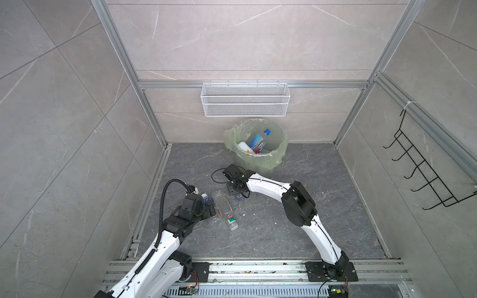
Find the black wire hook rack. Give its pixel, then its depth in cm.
(448, 199), 58.8 cm
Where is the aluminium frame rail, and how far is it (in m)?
(101, 7), 0.683 m
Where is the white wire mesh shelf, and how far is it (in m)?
(217, 102), 0.952 m
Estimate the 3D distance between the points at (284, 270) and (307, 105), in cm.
84.9
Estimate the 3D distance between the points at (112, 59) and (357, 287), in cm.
139.8
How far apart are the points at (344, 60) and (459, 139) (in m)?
0.54
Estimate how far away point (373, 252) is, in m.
0.81
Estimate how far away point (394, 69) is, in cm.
81.0
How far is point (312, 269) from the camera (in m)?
0.75
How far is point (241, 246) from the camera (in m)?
0.82
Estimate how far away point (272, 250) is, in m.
0.81
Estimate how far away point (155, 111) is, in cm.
108.0
